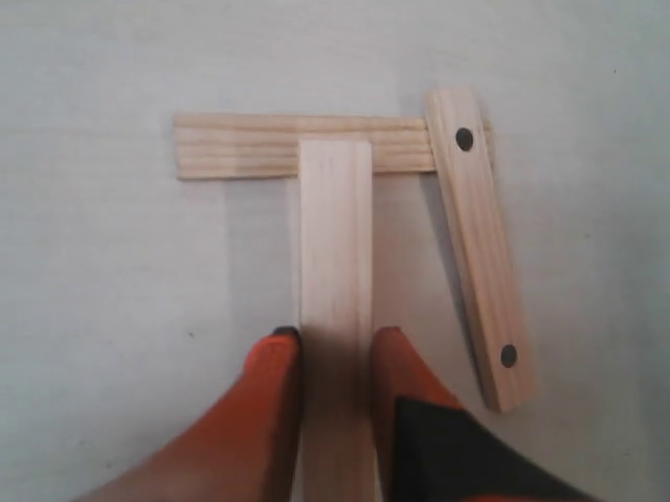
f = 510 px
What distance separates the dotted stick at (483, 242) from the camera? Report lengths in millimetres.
approximately 179 millimetres
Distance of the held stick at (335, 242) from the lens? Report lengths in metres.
approximately 0.120 metres
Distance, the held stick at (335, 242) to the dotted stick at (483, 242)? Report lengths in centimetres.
approximately 7.7 centimetres
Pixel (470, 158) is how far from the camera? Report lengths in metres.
approximately 0.178 metres
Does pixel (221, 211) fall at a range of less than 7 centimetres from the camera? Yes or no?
no
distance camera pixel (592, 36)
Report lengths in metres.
approximately 0.231 metres
